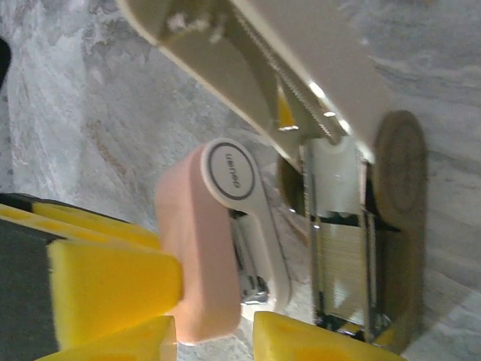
> How far is the bare metal channel near (x=340, y=178) from the end of the gripper fingers?
A: 2 centimetres
B: 8 centimetres
C: 5 centimetres
D: 4 centimetres
C
